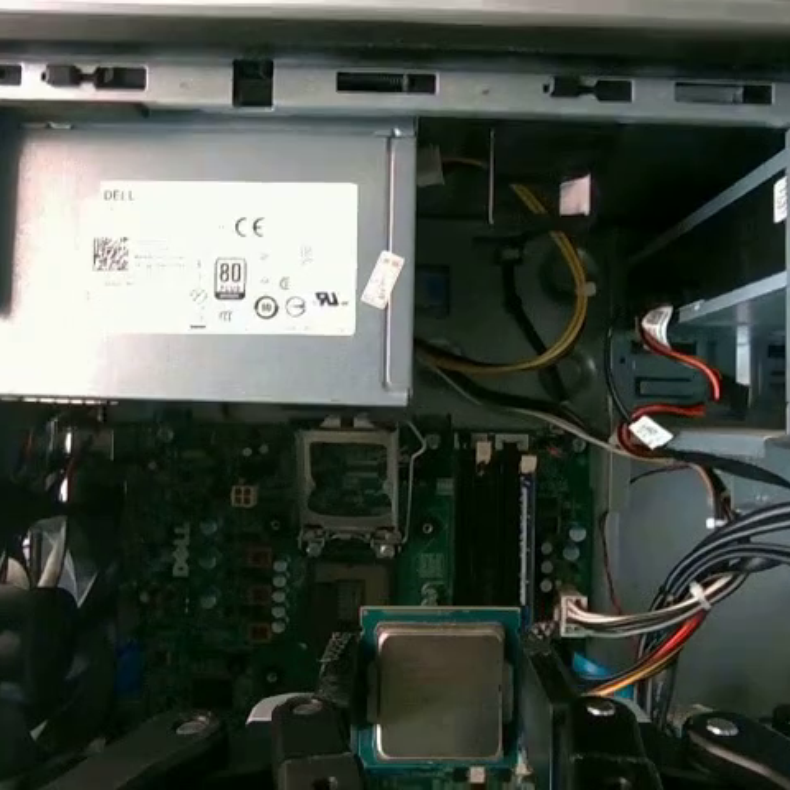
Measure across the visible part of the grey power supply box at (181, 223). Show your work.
True size ≈ 7.8 cm
Edge pixels: (177, 399), (184, 123)
Apparent size = sqrt((184 - 177)^2 + (399 - 123)^2) = 276 px
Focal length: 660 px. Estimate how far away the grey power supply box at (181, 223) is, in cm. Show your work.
Distance = focal length * true size / apparent size = 660 * 7.8 / 276 = 18.7 cm
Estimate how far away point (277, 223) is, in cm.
18.4
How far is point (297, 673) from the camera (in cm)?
32.1
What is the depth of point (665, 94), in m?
0.18
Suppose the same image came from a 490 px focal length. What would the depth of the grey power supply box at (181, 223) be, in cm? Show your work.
Distance = focal length * true size / apparent size = 490 * 7.8 / 276 = 13.8 cm
